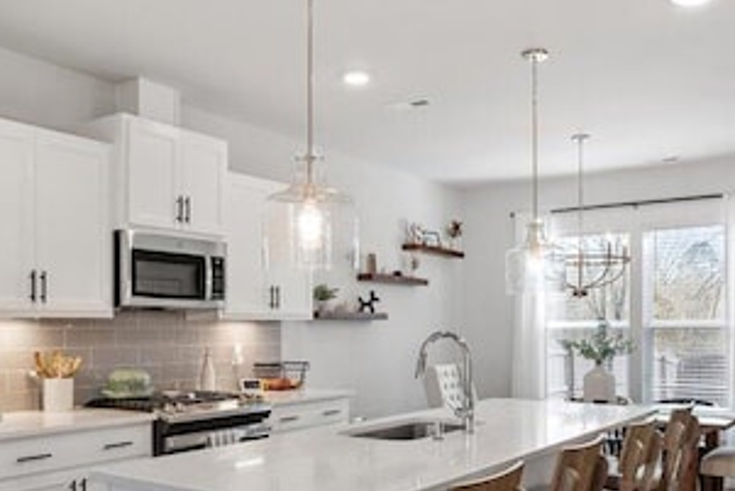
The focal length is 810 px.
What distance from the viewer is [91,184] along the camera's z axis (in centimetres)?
411

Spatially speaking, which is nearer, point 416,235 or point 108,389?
point 108,389

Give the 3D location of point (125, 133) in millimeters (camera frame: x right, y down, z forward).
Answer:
(-1250, -570, 4236)

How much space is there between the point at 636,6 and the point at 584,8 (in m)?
0.21

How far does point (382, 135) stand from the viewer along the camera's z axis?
5.95m

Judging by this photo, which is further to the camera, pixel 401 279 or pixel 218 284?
pixel 401 279

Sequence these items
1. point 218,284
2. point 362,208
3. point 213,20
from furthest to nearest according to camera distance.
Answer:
point 362,208 → point 218,284 → point 213,20

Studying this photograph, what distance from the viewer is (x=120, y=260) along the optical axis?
4175mm

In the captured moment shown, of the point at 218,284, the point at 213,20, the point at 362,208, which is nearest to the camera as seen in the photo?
the point at 213,20

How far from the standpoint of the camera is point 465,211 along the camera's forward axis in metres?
8.12

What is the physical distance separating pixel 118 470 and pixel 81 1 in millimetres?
2131

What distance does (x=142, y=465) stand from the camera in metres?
2.41

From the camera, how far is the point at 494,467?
248 centimetres

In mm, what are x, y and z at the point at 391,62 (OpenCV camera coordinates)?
(124, -946, 4363)

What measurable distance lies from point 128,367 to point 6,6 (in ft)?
6.44

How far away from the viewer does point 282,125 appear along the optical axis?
567cm

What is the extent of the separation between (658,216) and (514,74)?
120 inches

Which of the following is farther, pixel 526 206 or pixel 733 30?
pixel 526 206

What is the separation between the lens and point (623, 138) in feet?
19.7

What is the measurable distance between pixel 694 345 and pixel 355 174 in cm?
315

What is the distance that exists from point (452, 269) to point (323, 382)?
2414 mm

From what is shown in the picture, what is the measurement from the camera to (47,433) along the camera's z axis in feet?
11.1

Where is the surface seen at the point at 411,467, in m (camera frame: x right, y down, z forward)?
(0.13, 0.67, 2.41)
